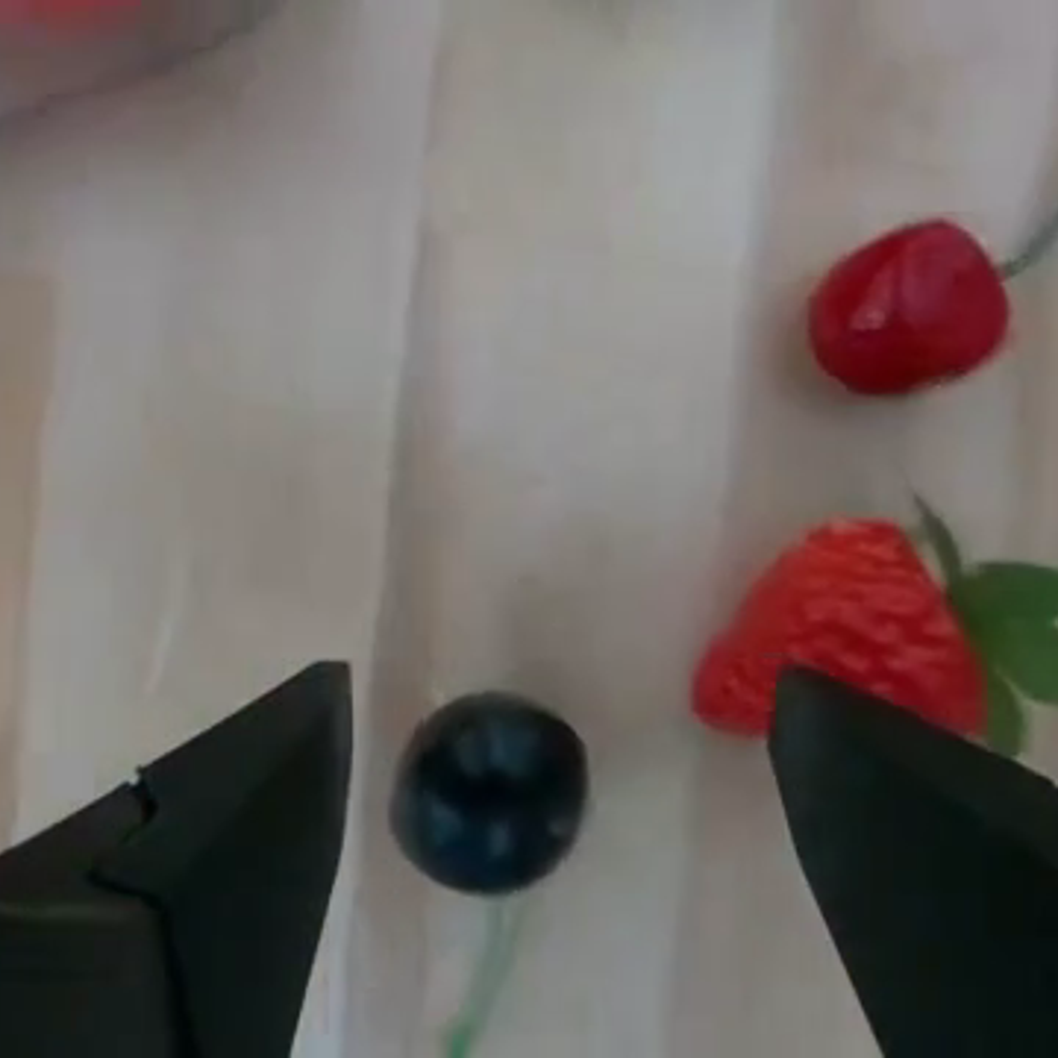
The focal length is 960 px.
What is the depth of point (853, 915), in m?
0.088
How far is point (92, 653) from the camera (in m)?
0.121
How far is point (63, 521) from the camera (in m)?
0.119
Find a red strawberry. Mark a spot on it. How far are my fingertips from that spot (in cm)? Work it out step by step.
Where the fingertips would meet: at (566, 704), depth ≈ 11.0 cm
Red strawberry: at (844, 615), depth ≈ 11.1 cm
Forward = object depth - fingertip depth = 11.1 - 11.0 = 0.1 cm
Right of the fingertips ≈ 3.3 cm
Down from the fingertips ≈ -1.0 cm
Distance = √(forward² + right² + down²) = √(0.1² + 3.3² + (-1.0)²) = 3.4 cm
